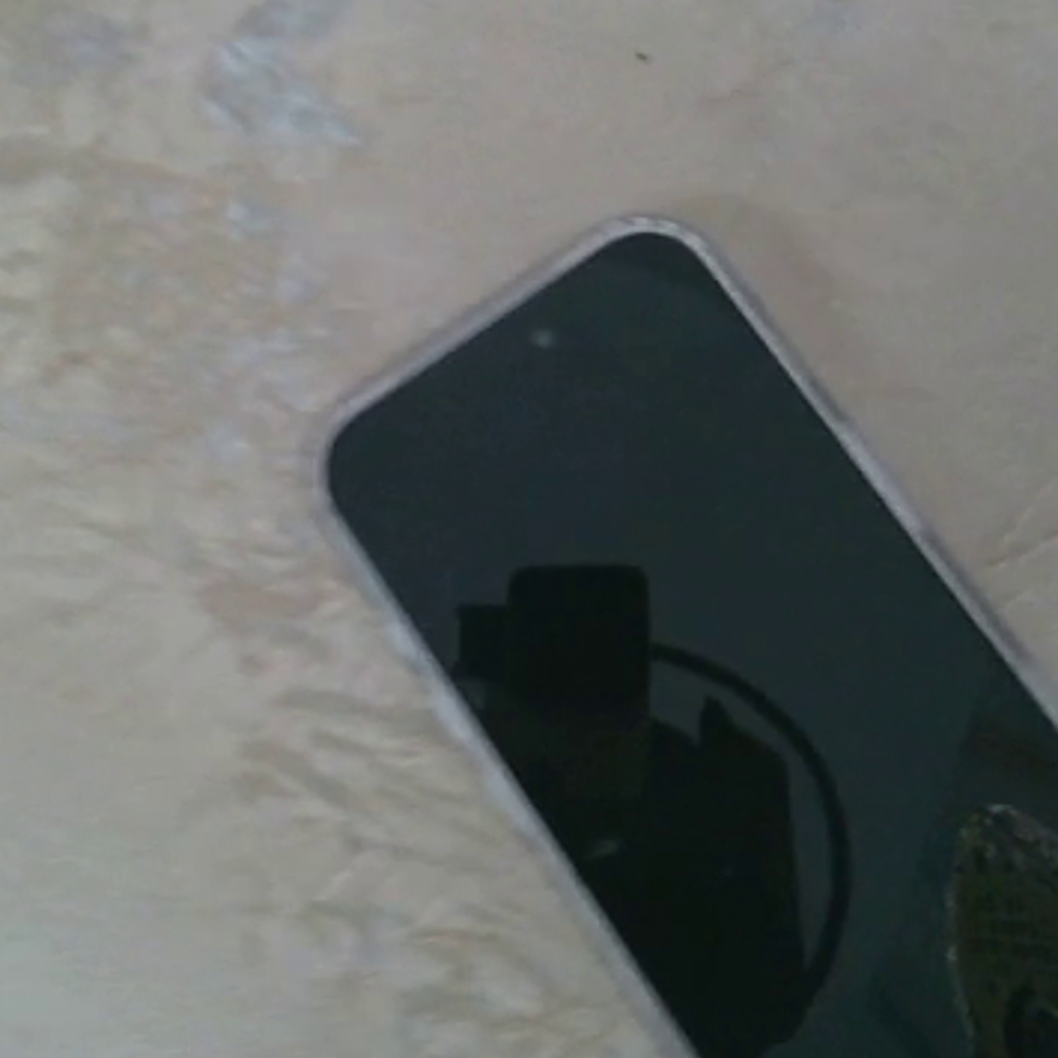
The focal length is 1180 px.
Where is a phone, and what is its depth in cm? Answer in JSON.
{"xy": [734, 680], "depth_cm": 17.2}
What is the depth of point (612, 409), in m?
0.179
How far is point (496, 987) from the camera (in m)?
0.178
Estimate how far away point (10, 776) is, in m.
0.191
